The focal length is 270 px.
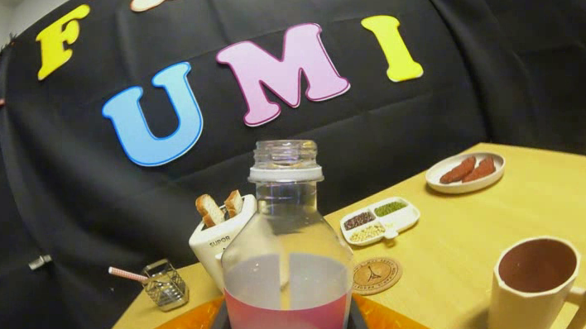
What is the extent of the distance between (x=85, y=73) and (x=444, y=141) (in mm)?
1298

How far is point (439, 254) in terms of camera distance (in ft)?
1.219

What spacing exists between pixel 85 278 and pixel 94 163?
456 mm

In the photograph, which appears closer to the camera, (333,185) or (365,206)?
(365,206)

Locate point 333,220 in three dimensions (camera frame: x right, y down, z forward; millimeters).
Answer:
(104, 162, 671)

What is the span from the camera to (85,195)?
2.135 ft

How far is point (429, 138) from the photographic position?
0.899m

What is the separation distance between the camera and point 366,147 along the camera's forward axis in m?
0.836

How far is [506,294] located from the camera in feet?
0.485

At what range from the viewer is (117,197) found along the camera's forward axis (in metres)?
0.674

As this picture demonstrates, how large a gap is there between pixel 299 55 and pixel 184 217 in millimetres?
654

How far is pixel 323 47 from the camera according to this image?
80.1 centimetres

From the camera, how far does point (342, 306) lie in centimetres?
10.2

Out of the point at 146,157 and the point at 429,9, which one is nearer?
the point at 146,157

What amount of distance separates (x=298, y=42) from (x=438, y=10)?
0.762 meters

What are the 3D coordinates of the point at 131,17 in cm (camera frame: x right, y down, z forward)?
(-54.2, -58.8, 66.4)

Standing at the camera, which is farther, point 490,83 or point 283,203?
point 490,83

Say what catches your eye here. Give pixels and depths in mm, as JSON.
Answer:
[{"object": "divided tray", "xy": [381, 219], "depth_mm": 547}, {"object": "bottle", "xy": [287, 291], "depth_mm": 95}, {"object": "round coaster", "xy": [376, 274], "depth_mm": 381}, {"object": "table", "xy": [502, 226], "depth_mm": 356}, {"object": "white holder", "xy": [217, 241], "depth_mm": 385}, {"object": "small plate", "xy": [465, 172], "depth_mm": 576}]
